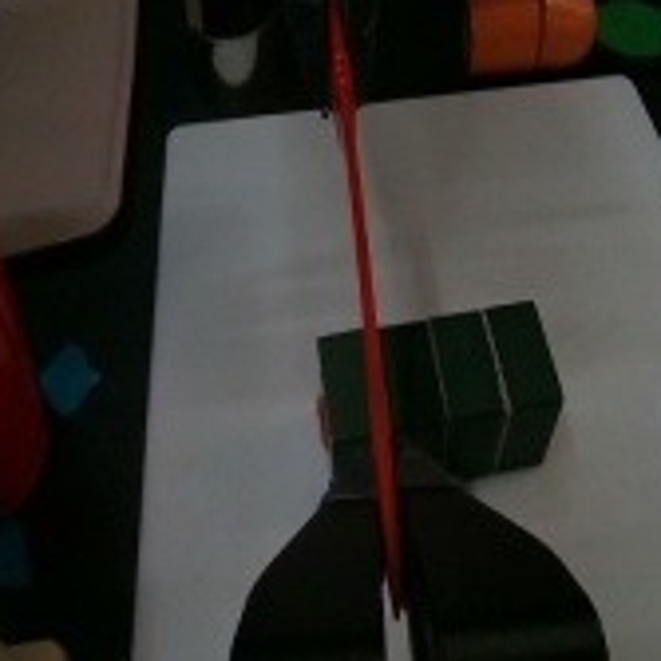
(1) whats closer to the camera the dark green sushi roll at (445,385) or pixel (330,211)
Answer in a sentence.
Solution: Of the dark green sushi roll at (445,385) and pixel (330,211), the camera is closer to the dark green sushi roll at (445,385).
